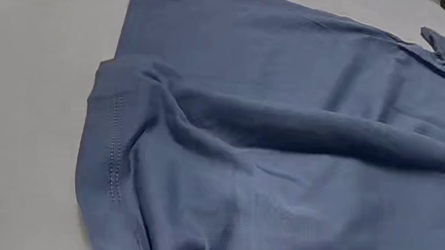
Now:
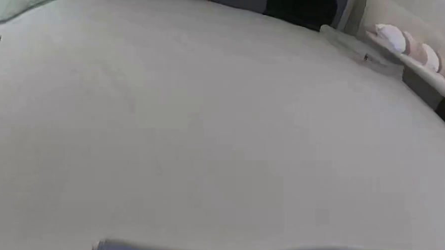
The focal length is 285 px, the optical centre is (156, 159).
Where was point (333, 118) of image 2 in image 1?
[372, 6]
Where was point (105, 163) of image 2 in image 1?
[120, 5]
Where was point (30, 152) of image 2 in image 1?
[37, 4]
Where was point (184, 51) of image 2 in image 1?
out of view
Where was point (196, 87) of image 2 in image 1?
out of view
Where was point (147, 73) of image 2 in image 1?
out of view
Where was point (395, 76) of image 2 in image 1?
out of view
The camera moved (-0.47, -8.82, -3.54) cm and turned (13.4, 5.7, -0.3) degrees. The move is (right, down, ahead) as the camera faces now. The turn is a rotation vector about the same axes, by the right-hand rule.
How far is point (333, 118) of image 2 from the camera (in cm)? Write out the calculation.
Same point in image 1: (372, 6)
Lens distortion: too large to triangulate
Estimated depth ≈ 45.9 cm
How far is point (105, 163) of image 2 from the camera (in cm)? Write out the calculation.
Same point in image 1: (120, 5)
Lens distortion: too large to triangulate
Estimated depth ≈ 29.8 cm
